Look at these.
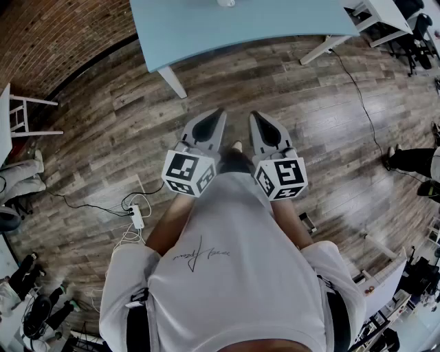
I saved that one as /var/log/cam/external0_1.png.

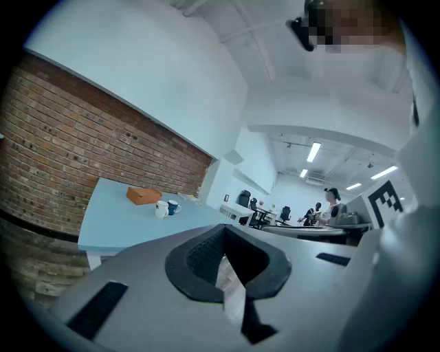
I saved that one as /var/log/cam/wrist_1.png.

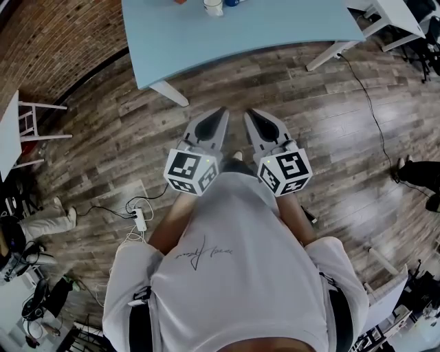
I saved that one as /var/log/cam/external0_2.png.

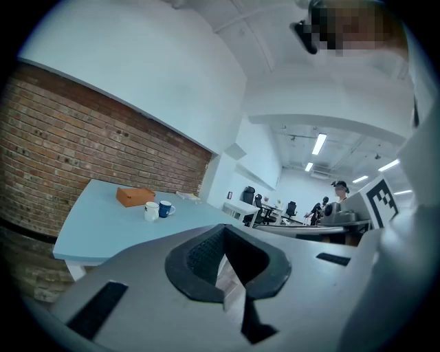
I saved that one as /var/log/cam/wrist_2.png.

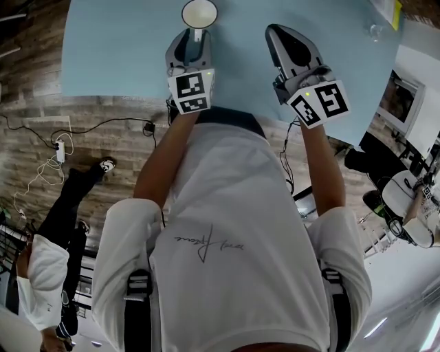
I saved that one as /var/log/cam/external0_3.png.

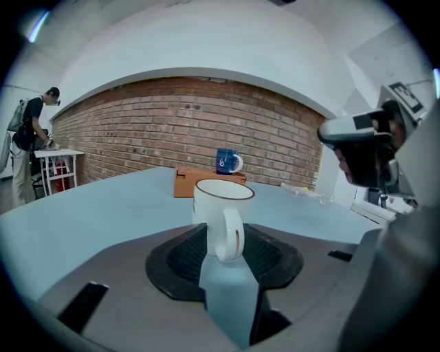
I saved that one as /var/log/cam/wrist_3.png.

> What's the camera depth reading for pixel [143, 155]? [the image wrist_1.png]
Pixel [143, 155] sits 870 mm from the camera.
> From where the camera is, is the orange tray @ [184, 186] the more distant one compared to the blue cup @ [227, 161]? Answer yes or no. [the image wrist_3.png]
no
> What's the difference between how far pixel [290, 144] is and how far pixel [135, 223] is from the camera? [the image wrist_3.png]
Measured from the camera, pixel [290, 144] sits behind pixel [135, 223] by 522 mm.
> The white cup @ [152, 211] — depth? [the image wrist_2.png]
The camera sees the white cup @ [152, 211] at a depth of 458 mm.
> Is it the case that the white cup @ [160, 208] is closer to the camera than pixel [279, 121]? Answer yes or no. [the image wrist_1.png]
yes
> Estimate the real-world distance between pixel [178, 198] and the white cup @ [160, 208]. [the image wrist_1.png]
From pixel [178, 198] to the white cup @ [160, 208] it is 598 mm.
